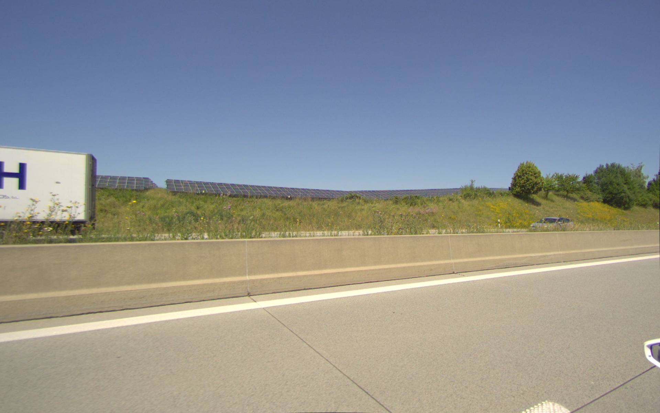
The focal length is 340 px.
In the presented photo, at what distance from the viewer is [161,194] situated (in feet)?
96.1

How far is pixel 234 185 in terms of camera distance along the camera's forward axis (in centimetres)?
5558

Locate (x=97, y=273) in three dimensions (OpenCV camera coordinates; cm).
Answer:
(-328, 86, 471)

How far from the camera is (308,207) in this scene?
34550 mm

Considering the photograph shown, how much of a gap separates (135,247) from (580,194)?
90.9 meters

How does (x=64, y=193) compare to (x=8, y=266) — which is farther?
(x=64, y=193)

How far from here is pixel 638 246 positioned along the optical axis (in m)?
14.0

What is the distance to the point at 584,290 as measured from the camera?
21.6 ft

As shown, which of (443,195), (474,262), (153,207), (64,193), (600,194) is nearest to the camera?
(474,262)

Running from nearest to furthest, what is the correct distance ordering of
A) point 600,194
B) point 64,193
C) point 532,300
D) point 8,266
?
point 8,266
point 532,300
point 64,193
point 600,194

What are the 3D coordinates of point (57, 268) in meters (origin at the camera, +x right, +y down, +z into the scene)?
(-3.64, 0.75, 4.48)

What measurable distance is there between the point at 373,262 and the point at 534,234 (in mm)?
6178

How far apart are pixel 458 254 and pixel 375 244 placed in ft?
8.38

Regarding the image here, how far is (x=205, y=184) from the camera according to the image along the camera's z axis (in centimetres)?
5289

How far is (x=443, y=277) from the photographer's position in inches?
292

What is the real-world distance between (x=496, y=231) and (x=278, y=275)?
652cm

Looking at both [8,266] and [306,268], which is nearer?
[8,266]

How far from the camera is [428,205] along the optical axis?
148 feet

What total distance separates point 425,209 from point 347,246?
36840 millimetres

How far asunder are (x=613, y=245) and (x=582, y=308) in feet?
33.3

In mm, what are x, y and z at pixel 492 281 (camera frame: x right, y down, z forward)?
(3332, 1454, 7075)

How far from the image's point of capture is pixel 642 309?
535cm

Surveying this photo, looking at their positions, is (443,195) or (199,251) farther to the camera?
(443,195)
